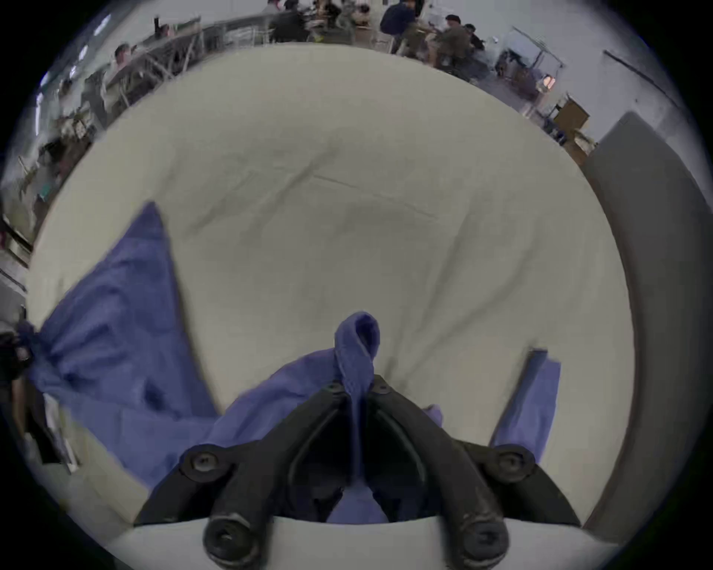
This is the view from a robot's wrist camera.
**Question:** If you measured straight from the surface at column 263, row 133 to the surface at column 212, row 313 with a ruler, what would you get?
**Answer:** 9.2 in

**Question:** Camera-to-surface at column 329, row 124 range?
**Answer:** 9.1 in

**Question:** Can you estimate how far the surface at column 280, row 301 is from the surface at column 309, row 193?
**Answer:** 4.1 in

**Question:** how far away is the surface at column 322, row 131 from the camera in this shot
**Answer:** 8.8 in

